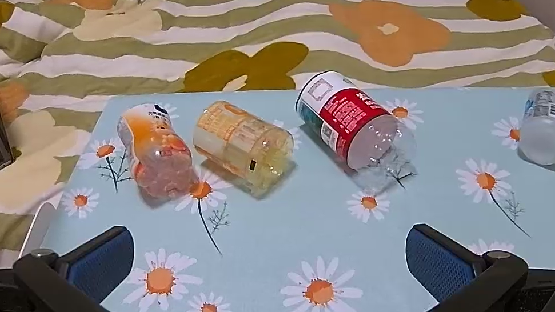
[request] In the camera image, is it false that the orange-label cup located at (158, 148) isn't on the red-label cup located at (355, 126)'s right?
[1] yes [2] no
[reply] 2
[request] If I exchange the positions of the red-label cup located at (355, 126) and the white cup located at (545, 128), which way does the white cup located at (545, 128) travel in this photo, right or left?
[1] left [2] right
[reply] 1
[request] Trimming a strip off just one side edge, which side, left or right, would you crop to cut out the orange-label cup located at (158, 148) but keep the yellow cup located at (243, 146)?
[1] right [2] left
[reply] 2
